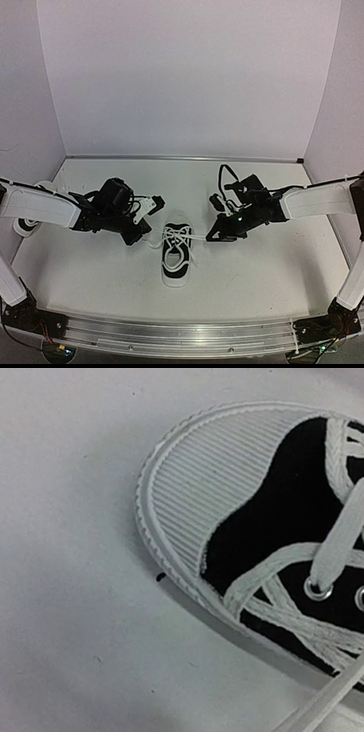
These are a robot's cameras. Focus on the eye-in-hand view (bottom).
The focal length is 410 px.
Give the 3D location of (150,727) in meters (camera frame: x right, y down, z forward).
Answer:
(-0.014, 0.073, 0.159)

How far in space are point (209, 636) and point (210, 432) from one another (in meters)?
0.08

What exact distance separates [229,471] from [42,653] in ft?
0.39

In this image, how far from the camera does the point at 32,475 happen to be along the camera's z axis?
0.22m

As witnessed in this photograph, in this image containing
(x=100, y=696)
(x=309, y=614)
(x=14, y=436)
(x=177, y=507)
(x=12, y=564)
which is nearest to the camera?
(x=309, y=614)

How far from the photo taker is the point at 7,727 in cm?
17.3

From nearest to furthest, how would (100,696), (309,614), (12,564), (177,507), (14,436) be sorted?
(309,614) < (177,507) < (100,696) < (12,564) < (14,436)

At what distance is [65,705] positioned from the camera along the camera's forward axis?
0.558ft

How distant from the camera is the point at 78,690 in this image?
17.1 centimetres

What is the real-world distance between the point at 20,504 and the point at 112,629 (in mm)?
89

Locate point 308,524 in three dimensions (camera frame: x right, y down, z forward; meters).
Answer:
(0.040, -0.008, 0.126)

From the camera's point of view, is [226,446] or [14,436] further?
[14,436]

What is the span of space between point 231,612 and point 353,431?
79 mm

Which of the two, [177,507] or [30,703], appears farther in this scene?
[30,703]

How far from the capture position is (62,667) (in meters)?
0.18

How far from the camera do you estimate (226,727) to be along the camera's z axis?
0.15 m

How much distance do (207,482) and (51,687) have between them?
11.4 cm

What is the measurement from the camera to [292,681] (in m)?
0.15

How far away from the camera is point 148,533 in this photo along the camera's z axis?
0.15 meters

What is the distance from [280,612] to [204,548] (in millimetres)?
34

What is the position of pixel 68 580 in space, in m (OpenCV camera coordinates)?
(-0.054, 0.014, 0.189)

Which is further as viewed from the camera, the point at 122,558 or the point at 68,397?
the point at 68,397

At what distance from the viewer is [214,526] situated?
0.14 metres
